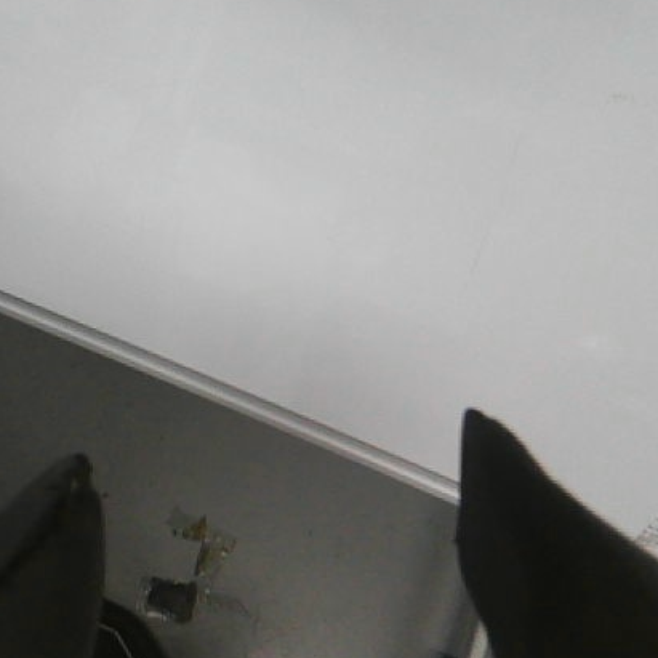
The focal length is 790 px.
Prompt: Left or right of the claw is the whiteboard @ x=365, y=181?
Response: Hmm, right.

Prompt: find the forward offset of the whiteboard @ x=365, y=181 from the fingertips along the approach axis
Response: I'd say 0.262 metres.

